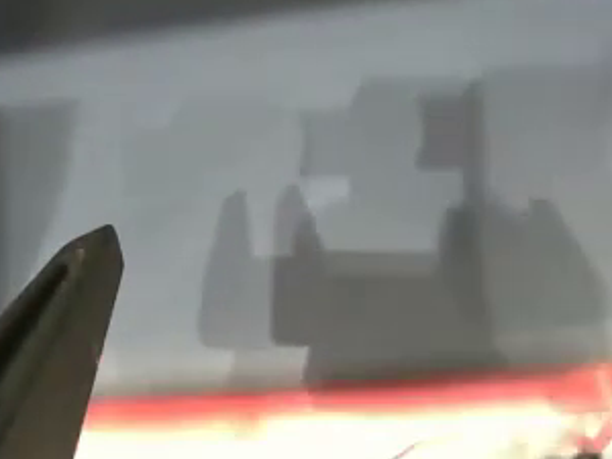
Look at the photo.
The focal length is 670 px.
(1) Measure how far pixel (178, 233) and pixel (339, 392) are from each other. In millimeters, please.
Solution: 82 mm
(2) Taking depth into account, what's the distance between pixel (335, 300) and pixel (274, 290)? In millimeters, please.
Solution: 22 mm
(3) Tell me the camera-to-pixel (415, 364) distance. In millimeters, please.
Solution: 224 mm
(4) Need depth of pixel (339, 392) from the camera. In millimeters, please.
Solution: 227 mm
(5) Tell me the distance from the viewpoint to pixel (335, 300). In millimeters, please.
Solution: 232 mm
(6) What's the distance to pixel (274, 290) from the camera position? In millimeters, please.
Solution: 236 mm
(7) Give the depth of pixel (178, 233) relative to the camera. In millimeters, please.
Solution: 247 mm
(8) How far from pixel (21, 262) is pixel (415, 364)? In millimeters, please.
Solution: 151 mm
